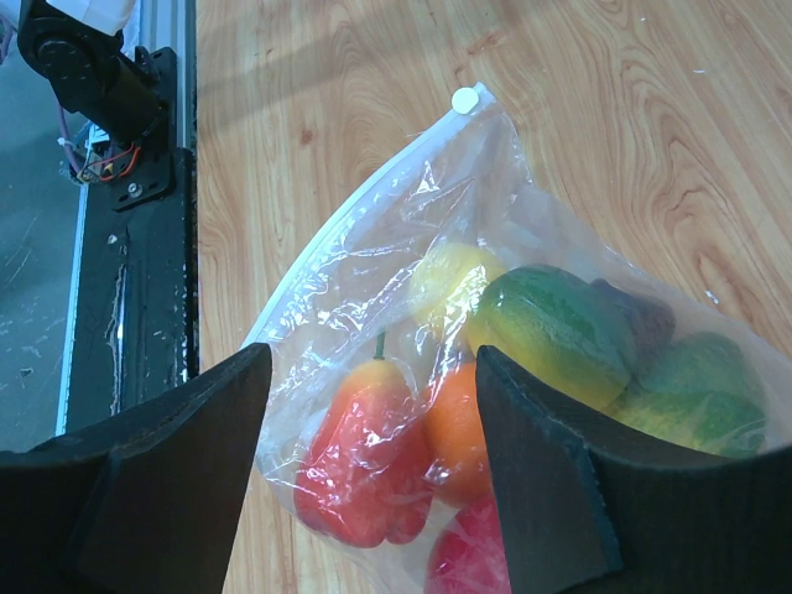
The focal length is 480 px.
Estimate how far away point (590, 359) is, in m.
0.20
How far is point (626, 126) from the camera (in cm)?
33.3
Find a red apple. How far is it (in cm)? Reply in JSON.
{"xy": [468, 557], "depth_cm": 20.8}
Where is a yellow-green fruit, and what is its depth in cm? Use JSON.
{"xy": [540, 314], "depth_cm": 20.1}
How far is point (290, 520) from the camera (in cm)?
31.1
